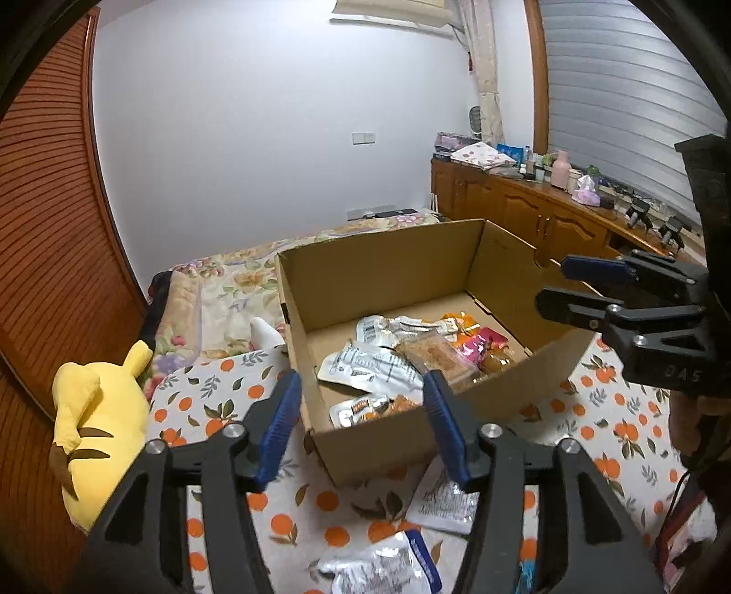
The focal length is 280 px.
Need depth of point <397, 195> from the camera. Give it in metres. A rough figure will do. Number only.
2.2
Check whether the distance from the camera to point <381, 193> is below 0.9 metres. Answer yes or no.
No.
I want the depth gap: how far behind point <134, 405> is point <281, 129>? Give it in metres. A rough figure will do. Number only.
1.2
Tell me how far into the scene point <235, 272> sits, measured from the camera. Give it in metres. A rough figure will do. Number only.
1.1
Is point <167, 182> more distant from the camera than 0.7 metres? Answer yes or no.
Yes.
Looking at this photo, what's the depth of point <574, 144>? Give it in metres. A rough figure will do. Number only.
1.2
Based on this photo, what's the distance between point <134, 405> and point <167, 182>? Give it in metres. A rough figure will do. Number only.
1.7
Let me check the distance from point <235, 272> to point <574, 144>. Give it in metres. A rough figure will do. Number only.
2.1
